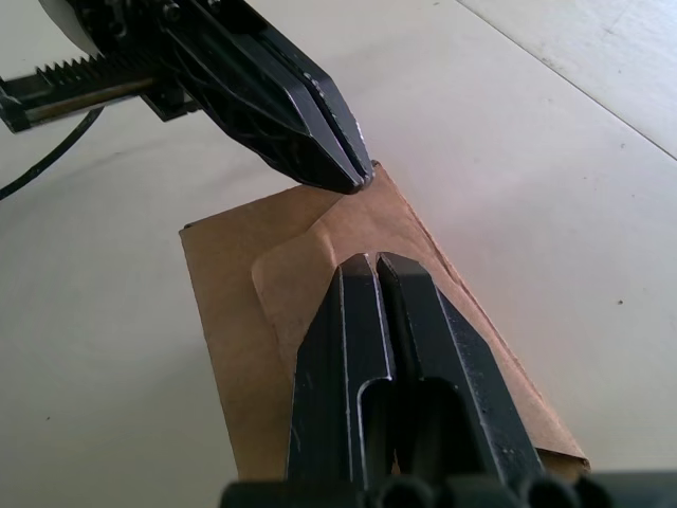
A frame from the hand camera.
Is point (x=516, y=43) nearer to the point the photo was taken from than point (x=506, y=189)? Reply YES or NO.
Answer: NO
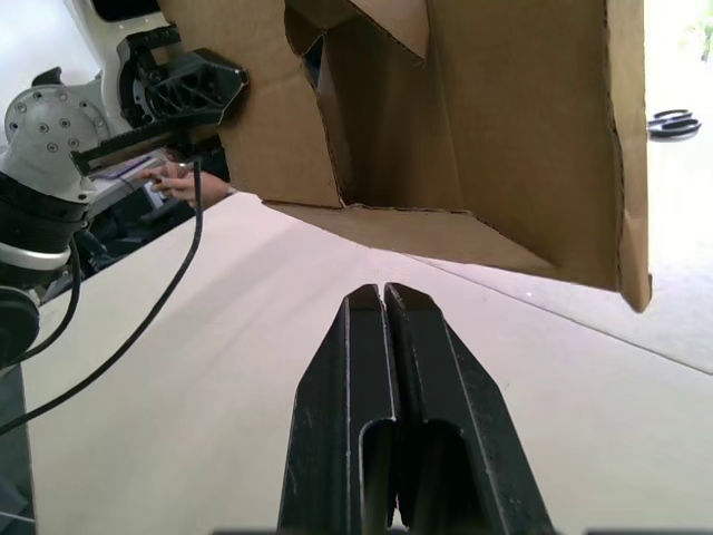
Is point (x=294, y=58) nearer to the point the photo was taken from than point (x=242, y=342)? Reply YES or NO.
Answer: YES
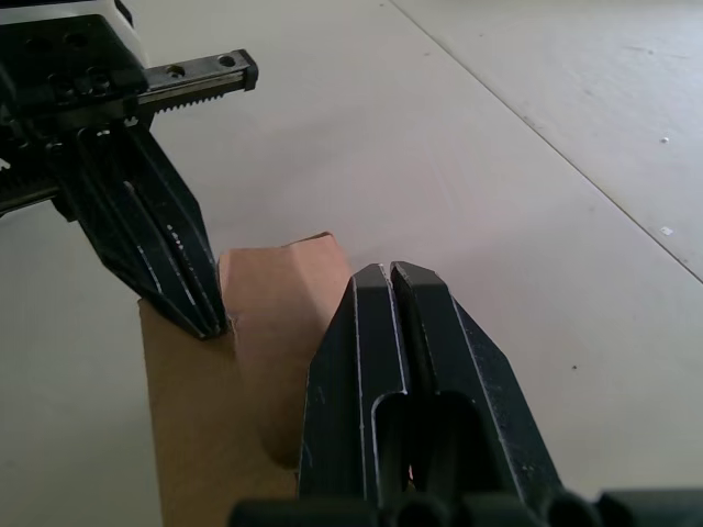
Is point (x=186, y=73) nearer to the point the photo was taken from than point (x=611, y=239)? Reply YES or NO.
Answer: YES
